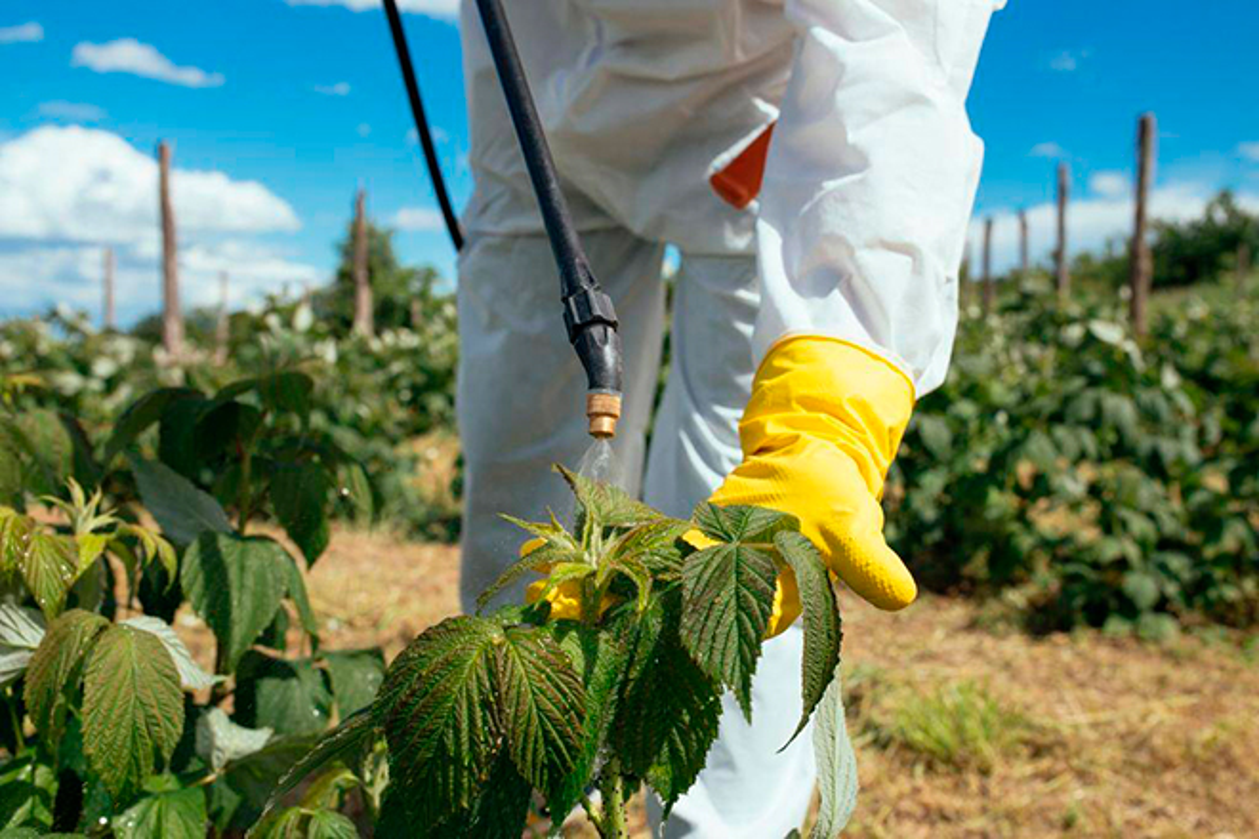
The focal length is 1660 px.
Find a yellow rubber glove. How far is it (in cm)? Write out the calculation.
Pixel: (826, 462)
Opposite edges: (811, 336), (861, 595)
Apparent size = sqrt((861 - 811)^2 + (595 - 336)^2) = 264 px
True size: about 18.6 cm
Distance from the camera = focal length * true size / apparent size = 1660 * 18.6 / 264 = 117.0 cm
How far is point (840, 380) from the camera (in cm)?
118.9
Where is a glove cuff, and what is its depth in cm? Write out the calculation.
Pixel: (828, 403)
Opposite edges: (752, 388), (908, 418)
Apparent size = sqrt((908 - 752)^2 + (418 - 388)^2) = 159 px
True size: about 11.5 cm
Distance from the camera = focal length * true size / apparent size = 1660 * 11.5 / 159 = 120.1 cm
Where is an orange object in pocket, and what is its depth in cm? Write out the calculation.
Pixel: (744, 172)
Opposite edges: (725, 201), (773, 124)
Apparent size = sqrt((773 - 725)^2 + (201 - 124)^2) = 91 px
True size: about 8.4 cm
Distance from the camera = focal length * true size / apparent size = 1660 * 8.4 / 91 = 153.2 cm
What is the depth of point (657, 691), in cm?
94.4
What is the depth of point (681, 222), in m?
1.64
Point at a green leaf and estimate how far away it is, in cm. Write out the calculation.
Pixel: (664, 706)
Opposite edges: (660, 595), (666, 807)
Apparent size = sqrt((666 - 660)^2 + (807 - 595)^2) = 212 px
True size: about 12.0 cm
Distance from the camera = focal length * true size / apparent size = 1660 * 12.0 / 212 = 94.0 cm
